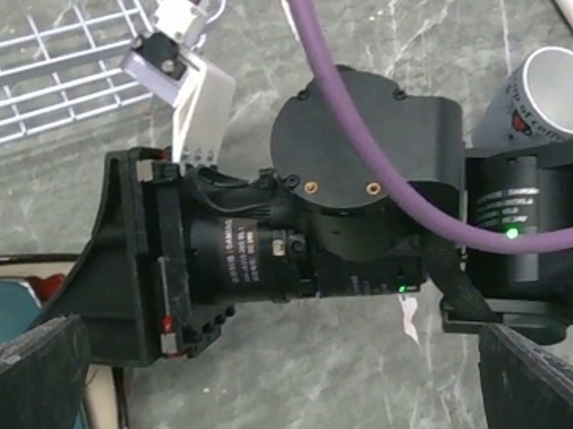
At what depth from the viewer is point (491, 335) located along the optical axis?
137 millimetres

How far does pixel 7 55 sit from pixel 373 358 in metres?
0.319

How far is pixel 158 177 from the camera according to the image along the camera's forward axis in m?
0.302

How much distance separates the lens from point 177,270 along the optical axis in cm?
30.3

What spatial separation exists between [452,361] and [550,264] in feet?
0.708

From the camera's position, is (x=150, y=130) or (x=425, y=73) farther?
(x=425, y=73)

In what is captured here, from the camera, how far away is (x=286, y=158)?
24.5 cm

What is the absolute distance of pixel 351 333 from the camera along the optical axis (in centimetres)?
45.8

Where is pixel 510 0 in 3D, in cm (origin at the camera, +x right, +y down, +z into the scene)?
(20.0, -19.0, 61.1)

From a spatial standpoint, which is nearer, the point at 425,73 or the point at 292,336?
the point at 292,336

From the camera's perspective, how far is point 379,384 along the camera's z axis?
0.450 m

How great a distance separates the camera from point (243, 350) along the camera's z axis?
0.435 m

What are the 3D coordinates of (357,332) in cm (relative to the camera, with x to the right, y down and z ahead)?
(4.9, 8.0, 45.9)

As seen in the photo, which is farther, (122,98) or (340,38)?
(340,38)

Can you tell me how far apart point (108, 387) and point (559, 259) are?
241mm

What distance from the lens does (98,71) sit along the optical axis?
0.480 metres

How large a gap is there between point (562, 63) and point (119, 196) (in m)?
0.339

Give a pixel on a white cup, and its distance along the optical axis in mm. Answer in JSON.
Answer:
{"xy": [558, 95], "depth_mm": 487}
